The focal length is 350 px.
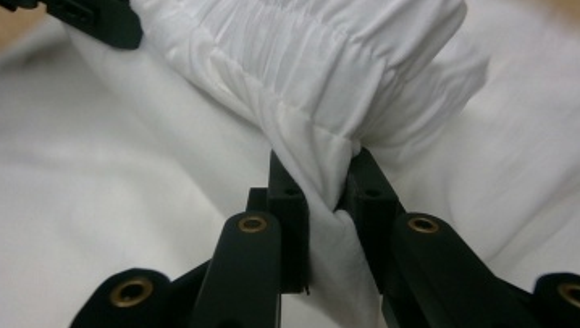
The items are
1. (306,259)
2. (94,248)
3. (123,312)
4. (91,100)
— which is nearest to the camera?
(123,312)

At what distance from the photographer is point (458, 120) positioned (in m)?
0.217

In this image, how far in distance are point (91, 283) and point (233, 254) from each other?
134mm

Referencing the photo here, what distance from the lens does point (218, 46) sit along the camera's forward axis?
4.23 inches

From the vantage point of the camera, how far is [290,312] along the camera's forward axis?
0.154 m

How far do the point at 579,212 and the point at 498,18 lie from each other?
173 millimetres

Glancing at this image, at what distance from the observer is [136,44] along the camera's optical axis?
0.144m

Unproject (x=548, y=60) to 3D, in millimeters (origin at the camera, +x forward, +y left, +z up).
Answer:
(249, -183, 73)

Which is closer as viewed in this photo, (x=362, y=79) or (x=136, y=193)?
(x=362, y=79)

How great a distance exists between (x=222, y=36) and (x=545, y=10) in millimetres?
301

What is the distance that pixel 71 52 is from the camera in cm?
26.2

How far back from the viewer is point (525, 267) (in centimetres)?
16.4

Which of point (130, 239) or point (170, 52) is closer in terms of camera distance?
point (170, 52)

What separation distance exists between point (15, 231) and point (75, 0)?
0.389 feet

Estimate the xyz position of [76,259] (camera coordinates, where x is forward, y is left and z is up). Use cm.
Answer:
(16.7, 10.3, -4.6)

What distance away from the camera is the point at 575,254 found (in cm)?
16.8

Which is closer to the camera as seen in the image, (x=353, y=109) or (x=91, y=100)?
(x=353, y=109)

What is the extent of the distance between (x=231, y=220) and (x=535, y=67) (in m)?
0.264

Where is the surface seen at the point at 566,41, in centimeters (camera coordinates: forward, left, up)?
(26.1, -20.5, 9.1)

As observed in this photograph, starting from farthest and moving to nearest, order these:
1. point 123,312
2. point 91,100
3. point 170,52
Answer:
point 91,100
point 170,52
point 123,312

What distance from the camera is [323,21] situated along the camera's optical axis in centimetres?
8.8

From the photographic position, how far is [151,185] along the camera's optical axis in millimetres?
193

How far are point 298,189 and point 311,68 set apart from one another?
3.1 cm
